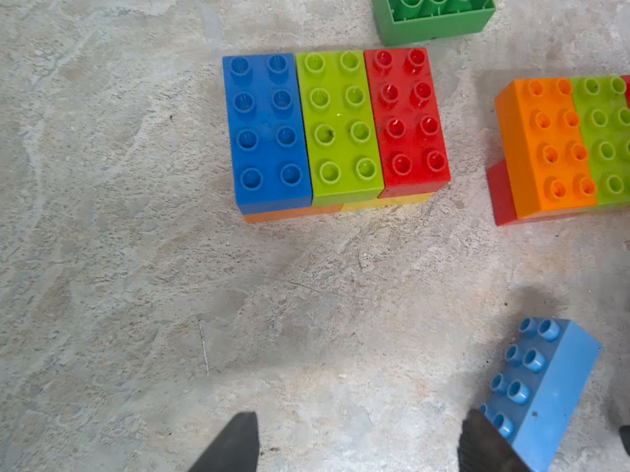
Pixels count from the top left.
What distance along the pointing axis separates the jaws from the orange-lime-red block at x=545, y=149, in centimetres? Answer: 10.6cm.
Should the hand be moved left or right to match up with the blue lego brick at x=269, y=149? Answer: Left.
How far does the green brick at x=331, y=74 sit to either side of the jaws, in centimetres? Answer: Left: 1.3cm.
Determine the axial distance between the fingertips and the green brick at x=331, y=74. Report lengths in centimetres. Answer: 11.3cm.
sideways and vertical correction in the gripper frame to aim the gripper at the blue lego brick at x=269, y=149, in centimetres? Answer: Left: 3.8cm, up: 4.0cm.
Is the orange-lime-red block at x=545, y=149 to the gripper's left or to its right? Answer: Right.
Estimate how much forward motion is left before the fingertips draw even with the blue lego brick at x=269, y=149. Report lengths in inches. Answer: 3.5in.
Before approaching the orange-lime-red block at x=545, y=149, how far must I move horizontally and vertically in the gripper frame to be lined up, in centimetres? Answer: Right: 8.8cm, up: 3.4cm.
